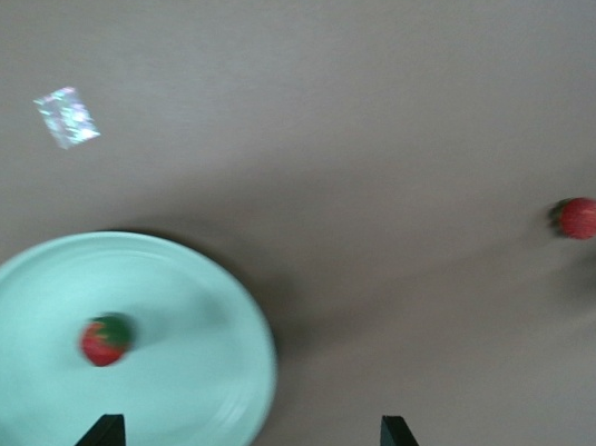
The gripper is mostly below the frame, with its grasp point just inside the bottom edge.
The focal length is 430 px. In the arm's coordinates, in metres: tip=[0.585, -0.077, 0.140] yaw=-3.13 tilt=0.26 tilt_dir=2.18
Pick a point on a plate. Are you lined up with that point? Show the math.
Plate: at (178, 379)
Spot straight below the gripper: (237, 300)
Offset right in the picture ~ -0.045 m
Offset up in the picture ~ -0.062 m
Picture right, in the arm's axes = (cos(yaw), sin(yaw)) = (cos(-3.13), sin(-3.13)) = (-1.000, -0.012)
Picture up, in the arm's axes = (-sin(yaw), cos(yaw)) = (0.012, -1.000)
Move = offset right * picture right + offset up * picture up = -0.045 * (-1.000, -0.012) + (-0.062) * (0.012, -1.000) = (0.044, 0.063) m
New position = tip + move = (0.585, -0.077) + (0.044, 0.063) = (0.629, -0.014) m
Length of the move = sqrt(0.044**2 + 0.063**2) = 0.077 m
Lined up (within 0.02 m)? 0.077 >= 0.02, so no
